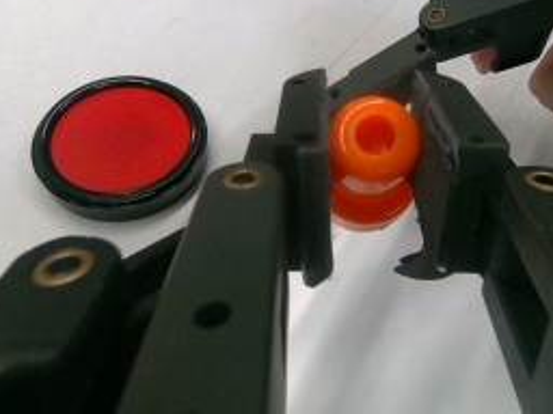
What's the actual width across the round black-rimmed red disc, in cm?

6.7 cm

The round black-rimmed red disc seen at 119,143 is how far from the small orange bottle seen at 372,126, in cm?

13.2 cm

